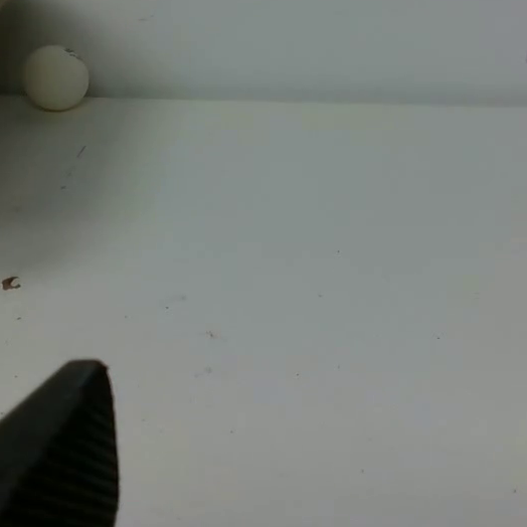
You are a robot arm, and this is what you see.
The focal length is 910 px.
- the plain ball seen at (53, 65) - width: 1.6 inches.
